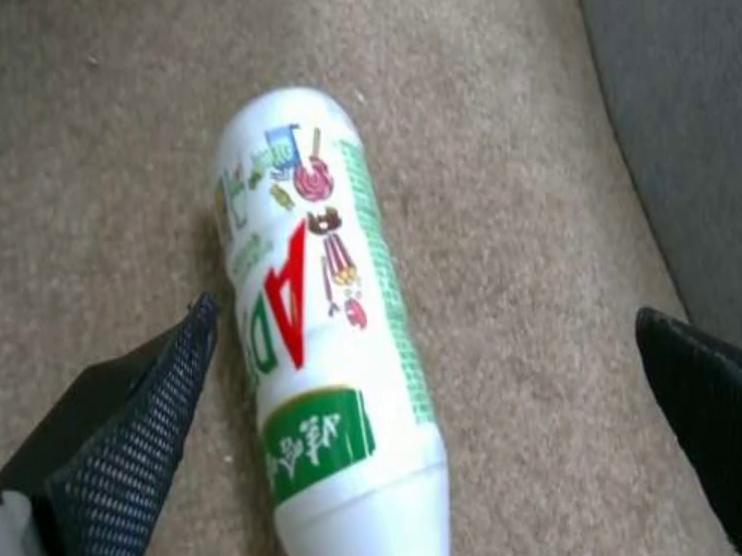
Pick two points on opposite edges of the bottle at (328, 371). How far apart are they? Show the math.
Real size ≈ 5.2 cm
Edge pixels: (251, 387), (416, 355)
Apparent size = √((416 − 251)² + (387 − 355)²) = 168 px
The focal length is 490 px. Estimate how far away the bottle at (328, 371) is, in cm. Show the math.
Depth = focal length × real size / apparent size = 490 × 5.2 / 168 = 15.2 cm
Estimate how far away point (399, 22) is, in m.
0.299
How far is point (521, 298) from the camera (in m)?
0.272
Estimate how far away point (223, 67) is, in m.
0.221
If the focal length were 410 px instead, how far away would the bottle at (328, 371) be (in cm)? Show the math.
Depth = focal length × real size / apparent size = 410 × 5.2 / 168 = 12.7 cm
